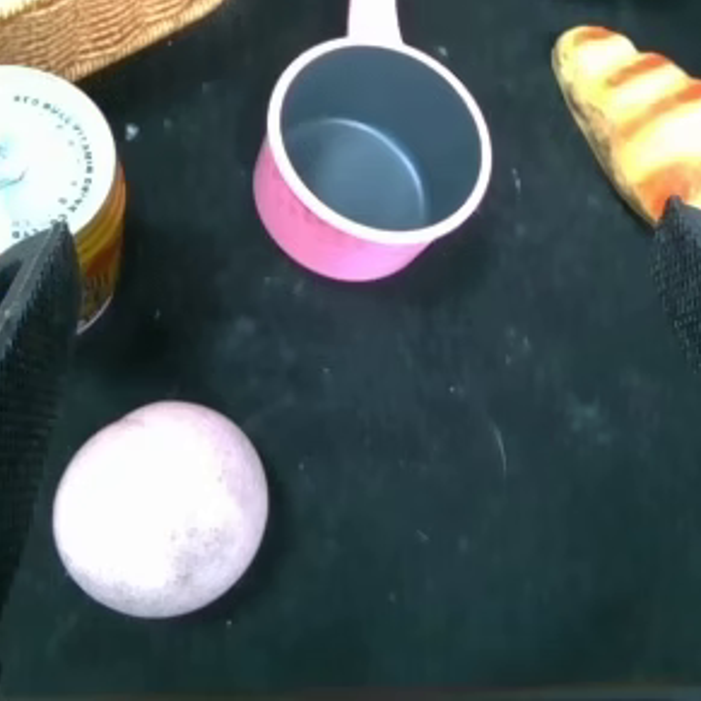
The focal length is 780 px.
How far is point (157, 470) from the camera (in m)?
0.24
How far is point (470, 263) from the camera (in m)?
0.35
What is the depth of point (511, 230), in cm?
35.8
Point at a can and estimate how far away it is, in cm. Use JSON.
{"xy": [6, 167], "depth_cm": 22.1}
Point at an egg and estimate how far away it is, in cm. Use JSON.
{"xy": [160, 511], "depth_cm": 23.4}
